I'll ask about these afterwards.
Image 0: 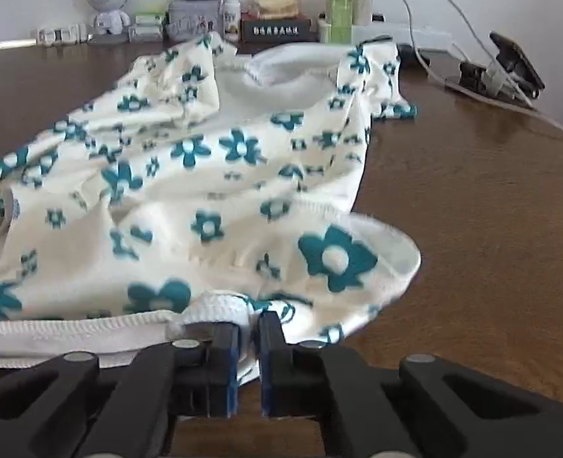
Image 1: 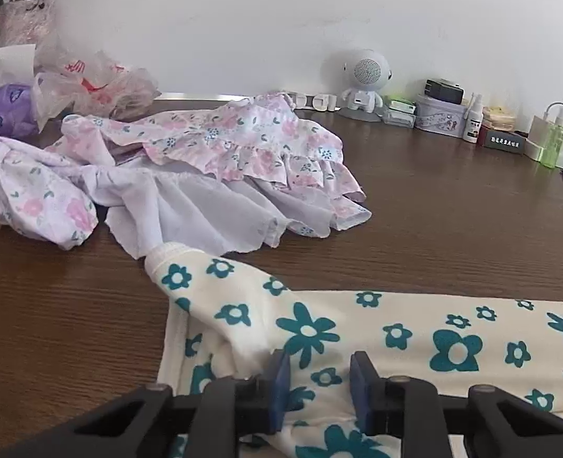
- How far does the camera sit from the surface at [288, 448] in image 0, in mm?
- 170 mm.
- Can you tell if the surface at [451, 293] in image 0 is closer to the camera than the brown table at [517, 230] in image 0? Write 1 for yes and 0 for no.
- 1
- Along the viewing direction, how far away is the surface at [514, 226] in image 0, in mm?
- 303 mm.
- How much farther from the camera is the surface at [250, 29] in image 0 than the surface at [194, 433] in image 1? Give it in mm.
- 664 mm.
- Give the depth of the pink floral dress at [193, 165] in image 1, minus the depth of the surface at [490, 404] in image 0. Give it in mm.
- 244 mm.
